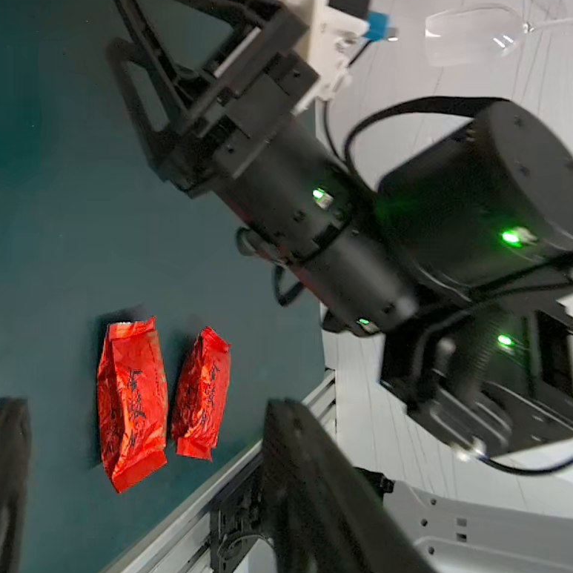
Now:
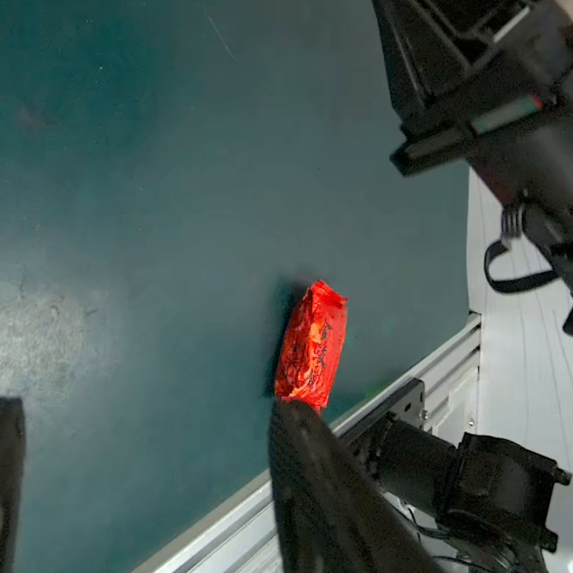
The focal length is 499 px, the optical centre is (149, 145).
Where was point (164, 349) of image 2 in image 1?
[77, 389]
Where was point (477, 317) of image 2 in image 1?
[331, 373]
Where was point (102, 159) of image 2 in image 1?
[31, 206]
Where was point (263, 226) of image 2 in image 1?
[161, 277]
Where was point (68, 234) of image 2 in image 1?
out of view
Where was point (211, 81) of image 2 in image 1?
[120, 146]
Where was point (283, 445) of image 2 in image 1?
on the gripper
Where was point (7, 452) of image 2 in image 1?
on the gripper
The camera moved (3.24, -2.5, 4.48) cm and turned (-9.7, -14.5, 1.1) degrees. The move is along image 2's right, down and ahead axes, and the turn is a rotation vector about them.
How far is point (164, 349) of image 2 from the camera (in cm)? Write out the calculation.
Same point in image 1: (77, 389)
Lens distortion: small, but non-square pixels can throw off triangulation
Depth ≈ 31.0 cm
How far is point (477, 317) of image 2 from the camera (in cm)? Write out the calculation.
Same point in image 1: (331, 373)
Lens distortion: small, but non-square pixels can throw off triangulation
Depth ≈ 67.8 cm
